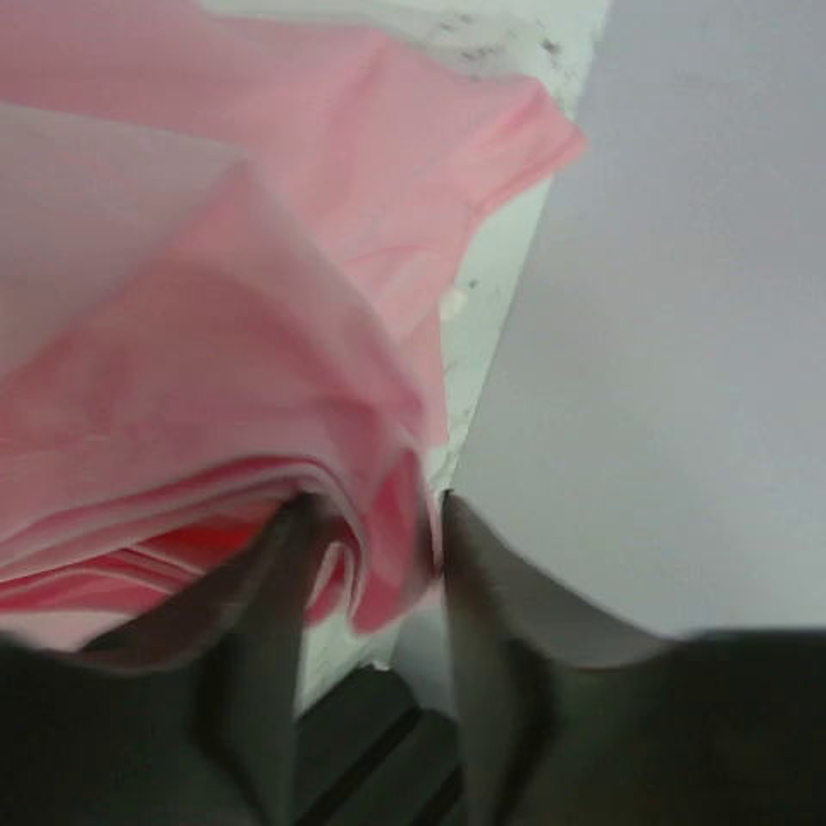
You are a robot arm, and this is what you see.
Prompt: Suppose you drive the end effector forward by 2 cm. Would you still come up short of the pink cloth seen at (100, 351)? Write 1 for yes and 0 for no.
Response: 1

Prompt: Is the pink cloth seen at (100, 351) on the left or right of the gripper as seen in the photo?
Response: left

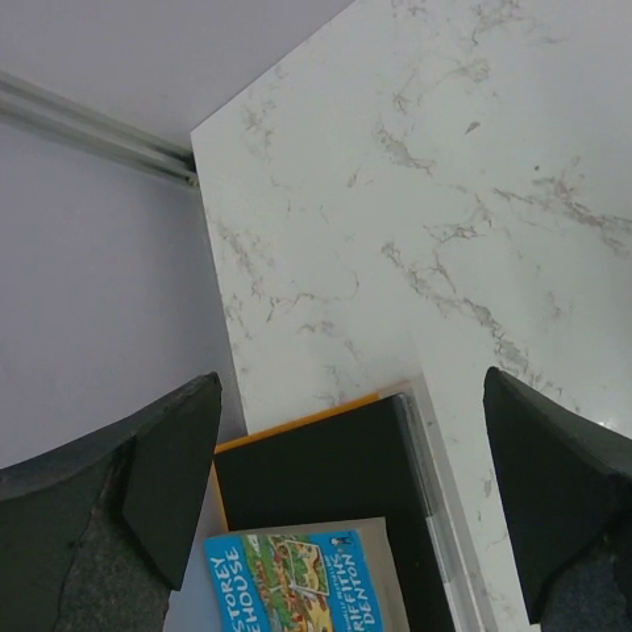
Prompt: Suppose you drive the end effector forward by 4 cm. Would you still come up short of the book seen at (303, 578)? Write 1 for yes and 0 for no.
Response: 0

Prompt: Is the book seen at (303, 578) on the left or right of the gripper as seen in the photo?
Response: left

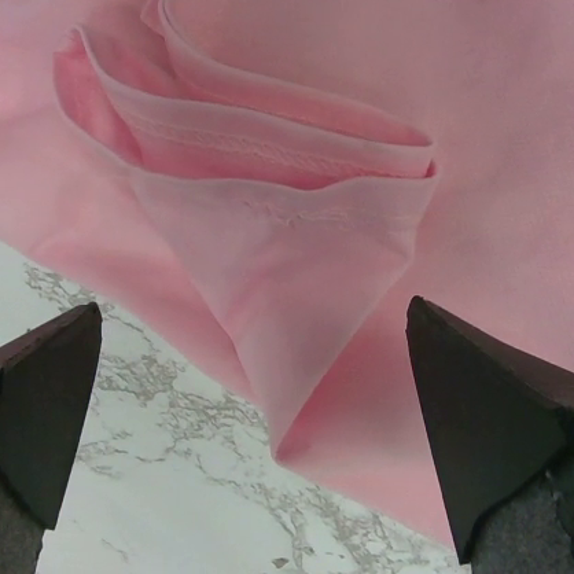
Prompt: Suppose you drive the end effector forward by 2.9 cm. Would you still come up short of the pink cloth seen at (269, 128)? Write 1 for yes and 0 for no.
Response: 1

